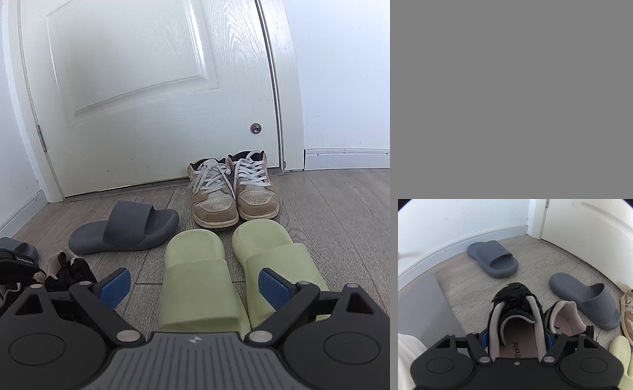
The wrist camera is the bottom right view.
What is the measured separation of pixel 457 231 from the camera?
34.2 centimetres

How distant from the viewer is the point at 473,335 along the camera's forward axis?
0.091 metres

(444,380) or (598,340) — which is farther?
(598,340)

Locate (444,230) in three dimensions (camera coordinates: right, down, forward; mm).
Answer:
(-291, -279, 296)

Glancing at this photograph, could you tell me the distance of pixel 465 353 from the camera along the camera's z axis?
0.176m

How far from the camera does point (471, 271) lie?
13.44 inches

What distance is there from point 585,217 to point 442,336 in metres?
0.672

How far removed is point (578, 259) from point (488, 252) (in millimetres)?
435

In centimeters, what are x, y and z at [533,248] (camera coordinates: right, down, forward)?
(7.7, -25.6, 49.0)

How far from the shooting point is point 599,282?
385 mm

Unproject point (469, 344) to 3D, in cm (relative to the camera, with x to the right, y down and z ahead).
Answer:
(-3.7, 3.4, 7.4)

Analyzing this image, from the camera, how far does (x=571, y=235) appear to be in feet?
1.406

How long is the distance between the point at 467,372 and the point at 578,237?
59.8 cm

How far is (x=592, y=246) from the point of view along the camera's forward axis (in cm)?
38.1

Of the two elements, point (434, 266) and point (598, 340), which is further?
point (434, 266)

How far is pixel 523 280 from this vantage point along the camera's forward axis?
332 millimetres

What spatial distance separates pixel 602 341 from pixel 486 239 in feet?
2.014

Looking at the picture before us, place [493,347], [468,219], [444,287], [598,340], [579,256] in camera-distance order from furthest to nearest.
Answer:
[579,256], [468,219], [444,287], [598,340], [493,347]

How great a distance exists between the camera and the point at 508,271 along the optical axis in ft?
1.022

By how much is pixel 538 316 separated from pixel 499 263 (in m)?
0.262

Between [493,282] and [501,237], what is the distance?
1.161 feet

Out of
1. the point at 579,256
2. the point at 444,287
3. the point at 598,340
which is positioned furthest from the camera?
the point at 579,256

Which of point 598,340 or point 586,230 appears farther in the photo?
point 586,230
